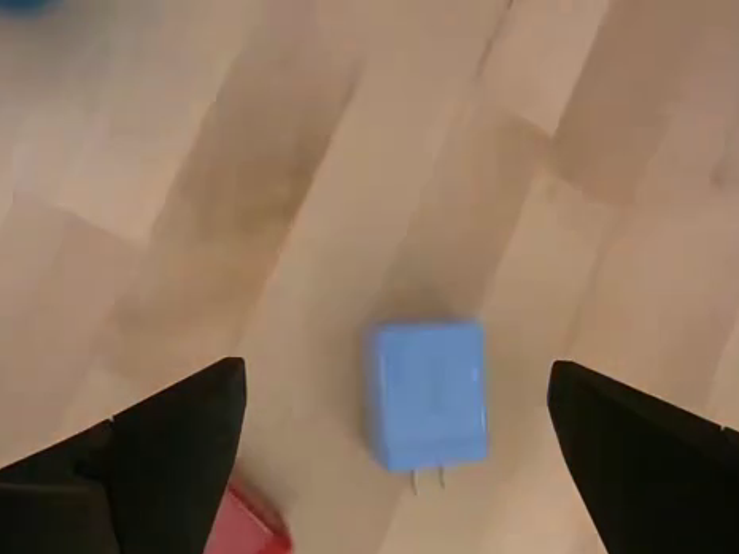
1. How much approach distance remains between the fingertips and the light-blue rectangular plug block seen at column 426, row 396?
3.1in.
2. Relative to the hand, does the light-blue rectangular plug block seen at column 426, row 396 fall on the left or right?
Right.
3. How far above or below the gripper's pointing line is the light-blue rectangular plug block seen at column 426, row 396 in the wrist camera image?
Down 2.1in.
